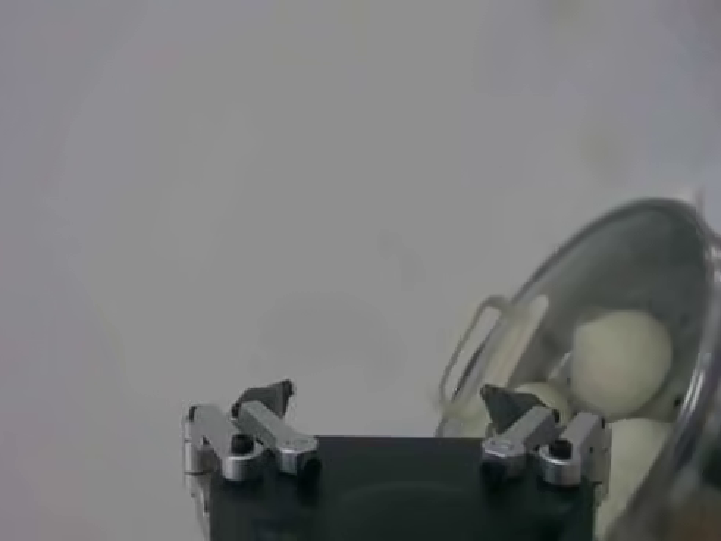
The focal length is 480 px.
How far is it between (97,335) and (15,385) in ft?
0.415

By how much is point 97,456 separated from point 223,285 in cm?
27.9

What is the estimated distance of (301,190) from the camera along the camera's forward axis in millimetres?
666

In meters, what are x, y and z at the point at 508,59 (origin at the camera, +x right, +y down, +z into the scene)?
(0.208, -0.294, 0.669)

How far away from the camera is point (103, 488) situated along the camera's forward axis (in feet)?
2.096

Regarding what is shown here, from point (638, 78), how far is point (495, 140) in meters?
0.231

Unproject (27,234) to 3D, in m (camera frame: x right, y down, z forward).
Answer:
(-0.454, -0.049, 0.661)

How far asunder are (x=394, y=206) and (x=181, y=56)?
35.2 centimetres

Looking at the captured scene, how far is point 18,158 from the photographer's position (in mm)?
648

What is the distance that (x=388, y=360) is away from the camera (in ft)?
2.188

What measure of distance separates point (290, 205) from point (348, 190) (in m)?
0.084

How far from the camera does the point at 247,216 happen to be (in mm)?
666

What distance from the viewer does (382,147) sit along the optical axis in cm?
66.7

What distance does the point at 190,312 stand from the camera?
2.194 feet

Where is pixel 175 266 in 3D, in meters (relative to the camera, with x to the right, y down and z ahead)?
(-0.254, -0.005, 0.667)

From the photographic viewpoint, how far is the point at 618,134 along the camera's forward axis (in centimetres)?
67.5

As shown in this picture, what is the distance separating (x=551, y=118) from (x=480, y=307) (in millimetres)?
283

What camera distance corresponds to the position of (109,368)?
65.8 cm
